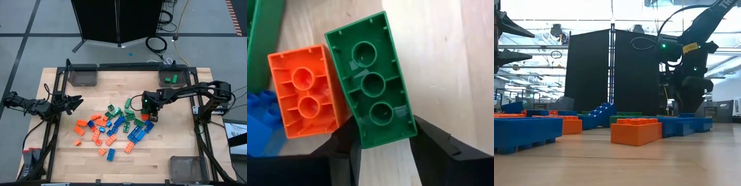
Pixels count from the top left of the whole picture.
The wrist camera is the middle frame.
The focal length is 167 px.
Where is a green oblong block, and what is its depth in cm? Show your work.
Pixel: (371, 85)
Edge pixels: (355, 22), (389, 142)
Apparent span = sqrt((389 - 355)^2 + (142 - 22)^2) = 125 px
True span: about 6.2 cm
Depth = focal length * true span / apparent span = 167 * 6.2 / 125 = 8.3 cm
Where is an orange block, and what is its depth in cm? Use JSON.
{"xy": [306, 98], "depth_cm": 8.5}
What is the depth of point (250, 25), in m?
0.093
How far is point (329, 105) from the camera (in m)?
0.087
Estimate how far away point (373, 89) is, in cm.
8.5
